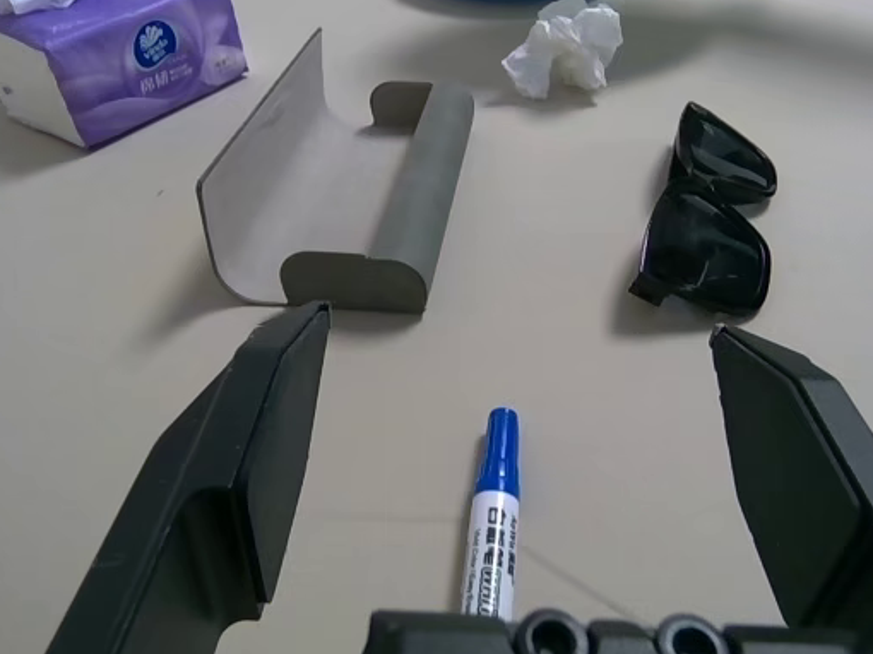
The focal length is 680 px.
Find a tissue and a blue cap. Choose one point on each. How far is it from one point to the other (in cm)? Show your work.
Tissue: pixel (572, 41), depth ≈ 38.9 cm
Blue cap: pixel (500, 475), depth ≈ 20.6 cm
Gap in the image plane ≈ 21.1 cm
Depth gap = 38.9 - 20.6 = 18.3 cm
Total distance = √(gap in the image plane² + depth gap²) = √(21.1² + 18.3²) = 27.9 cm
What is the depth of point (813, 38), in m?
0.46
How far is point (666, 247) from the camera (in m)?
0.27
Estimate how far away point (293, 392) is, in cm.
10.5
